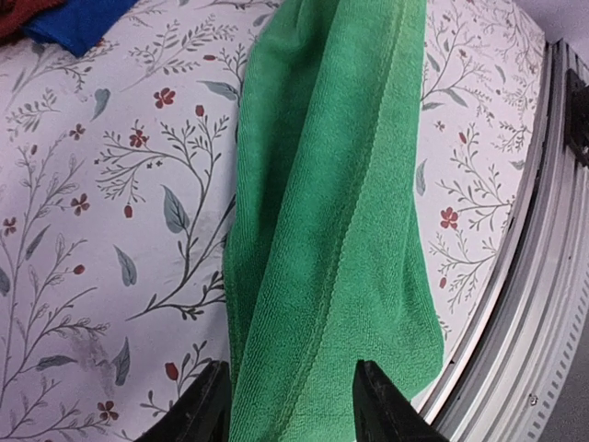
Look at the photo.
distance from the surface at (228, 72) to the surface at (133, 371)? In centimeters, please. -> 21.2
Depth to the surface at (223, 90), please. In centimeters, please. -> 20.8
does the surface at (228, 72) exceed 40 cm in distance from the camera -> no
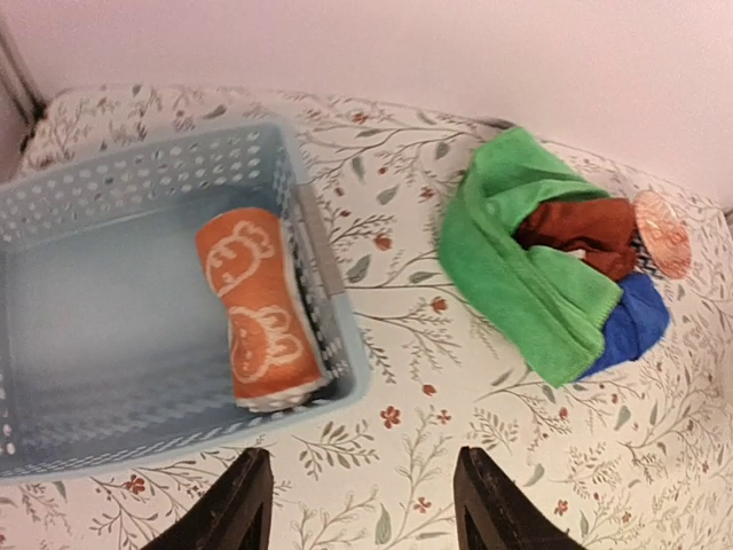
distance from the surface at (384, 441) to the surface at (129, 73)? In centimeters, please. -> 44.6
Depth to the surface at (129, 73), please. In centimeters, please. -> 33.9
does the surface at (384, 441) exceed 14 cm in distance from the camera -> yes
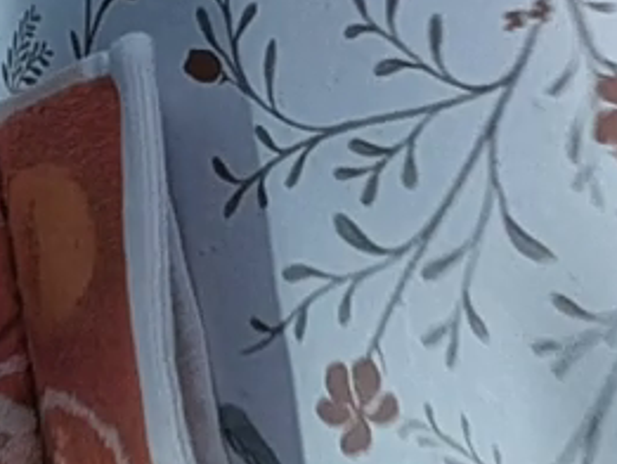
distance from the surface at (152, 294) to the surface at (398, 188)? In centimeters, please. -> 5.3
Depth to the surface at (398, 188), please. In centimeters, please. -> 14.7
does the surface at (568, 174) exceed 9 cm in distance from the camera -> yes
